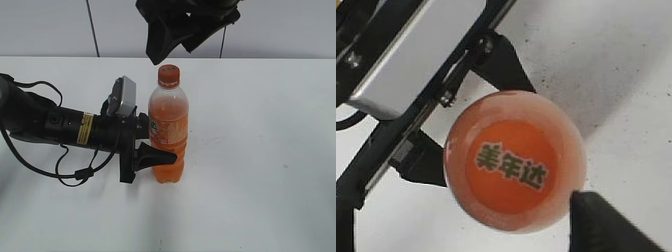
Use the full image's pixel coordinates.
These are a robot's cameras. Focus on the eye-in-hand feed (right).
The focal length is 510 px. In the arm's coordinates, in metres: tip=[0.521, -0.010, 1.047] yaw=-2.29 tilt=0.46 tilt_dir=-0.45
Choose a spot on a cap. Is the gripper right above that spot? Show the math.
Cap: at (517, 160)
Where the gripper would land: (476, 211)
Gap right in the image ≈ 0.013 m
Gap up in the image ≈ 0.015 m
Image right, in the arm's axes = (cos(yaw), sin(yaw)) = (cos(-2.29), sin(-2.29)) = (-0.659, -0.752)
Image up, in the arm's axes = (-sin(yaw), cos(yaw)) = (0.752, -0.659)
Move = gap right × image right + gap up × image up = 0.013 × (-0.659, -0.752) + 0.015 × (0.752, -0.659) = (0.003, -0.020) m
Goal = tip + move = (0.521, -0.010) + (0.003, -0.020) = (0.524, -0.030) m
Distance to move = √(0.003² + (-0.020)²) = 0.02022 m
Lined up (within 0.02 m)? 0.02022 ≥ 0.02, so no
